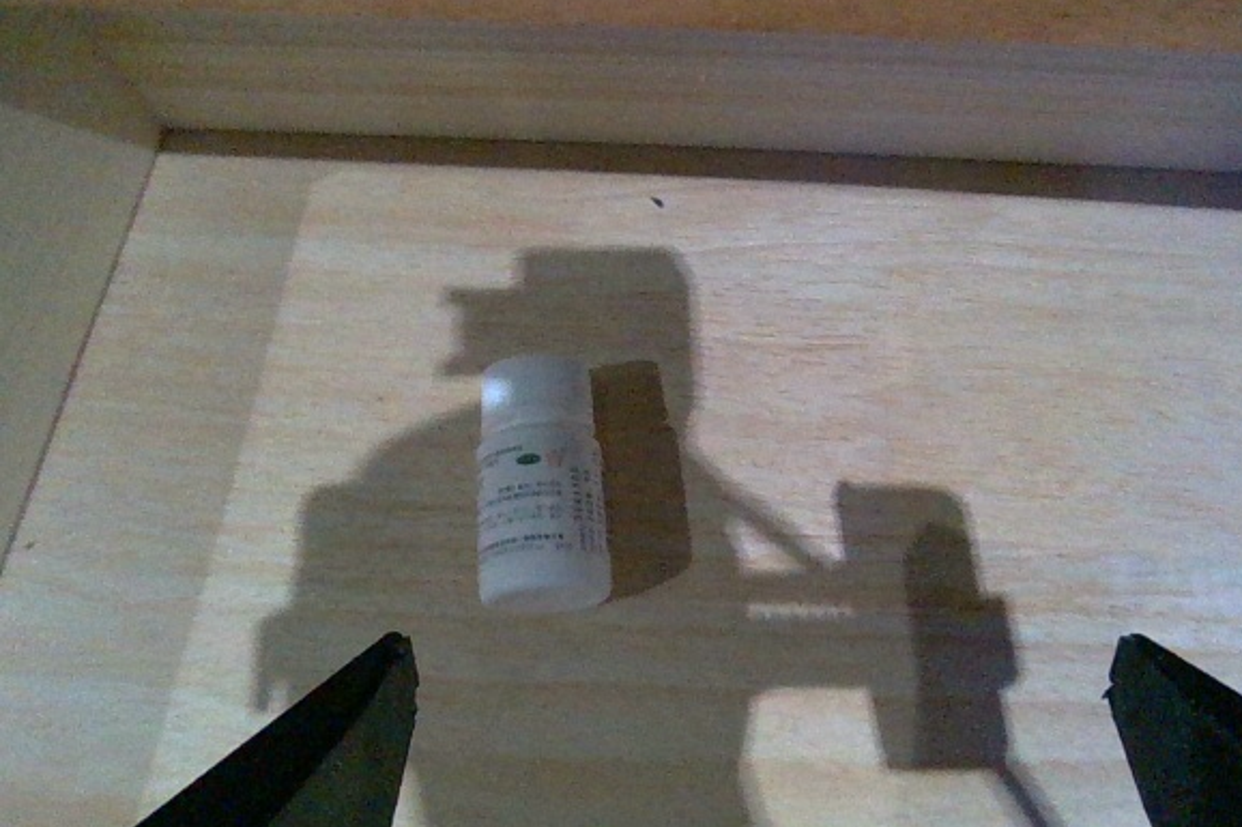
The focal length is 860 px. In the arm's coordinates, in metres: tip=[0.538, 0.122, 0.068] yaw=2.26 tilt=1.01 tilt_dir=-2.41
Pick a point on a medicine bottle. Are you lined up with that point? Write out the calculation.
Medicine bottle: at (542, 484)
Spot straight below the gripper: (746, 788)
Error right in the picture ≈ -0.044 m
Error up in the picture ≈ 0.058 m
Picture right, in the arm's axes = (cos(yaw), sin(yaw)) = (cos(2.26), sin(2.26)) = (-0.636, 0.772)
Picture up, in the arm's axes = (-sin(yaw), cos(yaw)) = (-0.772, -0.636)
Move = error right × picture right + error up × picture up = -0.044 × (-0.636, 0.772) + 0.058 × (-0.772, -0.636) = (-0.017, -0.071) m
Target = tip + move = (0.538, 0.122) + (-0.017, -0.071) = (0.521, 0.051) m
Distance to move = √((-0.017)² + (-0.071)²) = 0.073 m
Lined up (within 0.02 m)? 0.073 ≥ 0.02, so no
